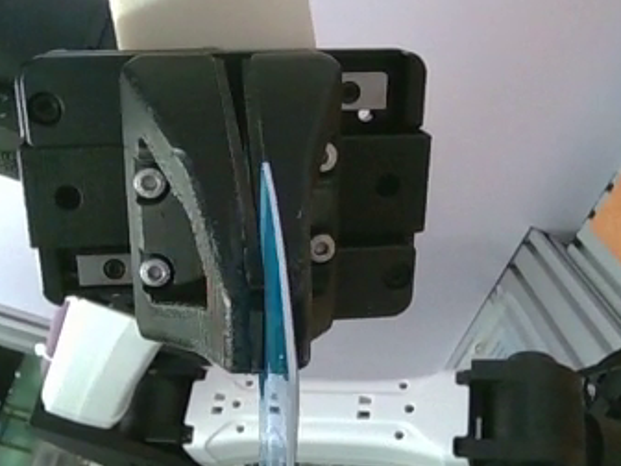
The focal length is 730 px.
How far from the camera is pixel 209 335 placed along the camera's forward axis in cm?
12.6

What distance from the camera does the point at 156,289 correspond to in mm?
164

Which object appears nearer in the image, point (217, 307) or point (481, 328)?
point (217, 307)

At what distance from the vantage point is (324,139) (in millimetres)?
140

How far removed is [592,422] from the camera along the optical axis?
0.47 meters

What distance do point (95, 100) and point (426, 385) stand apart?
35.5 cm

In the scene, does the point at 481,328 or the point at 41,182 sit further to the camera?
the point at 481,328

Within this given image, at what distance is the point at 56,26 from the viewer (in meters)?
0.23

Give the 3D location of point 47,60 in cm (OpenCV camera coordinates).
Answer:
(-5.9, -3.9, 16.2)

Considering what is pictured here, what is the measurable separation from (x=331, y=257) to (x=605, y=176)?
648 millimetres

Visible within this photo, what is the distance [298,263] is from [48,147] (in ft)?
0.29

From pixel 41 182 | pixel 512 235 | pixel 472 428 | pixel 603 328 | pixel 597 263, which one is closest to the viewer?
pixel 41 182

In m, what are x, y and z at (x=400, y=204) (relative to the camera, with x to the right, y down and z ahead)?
(0.023, -0.007, 0.195)

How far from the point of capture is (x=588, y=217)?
73.3 centimetres

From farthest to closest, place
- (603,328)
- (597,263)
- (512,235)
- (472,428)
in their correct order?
1. (512,235)
2. (597,263)
3. (603,328)
4. (472,428)

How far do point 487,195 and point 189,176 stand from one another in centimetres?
65.1

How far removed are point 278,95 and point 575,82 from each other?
0.62m

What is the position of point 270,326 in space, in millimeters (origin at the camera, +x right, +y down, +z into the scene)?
(-6, 14, 105)

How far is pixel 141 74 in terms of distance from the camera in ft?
0.50

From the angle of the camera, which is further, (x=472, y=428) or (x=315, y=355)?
(x=315, y=355)

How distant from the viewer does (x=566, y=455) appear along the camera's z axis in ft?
1.41

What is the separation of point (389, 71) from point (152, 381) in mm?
375

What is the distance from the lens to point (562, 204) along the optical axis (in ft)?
2.49
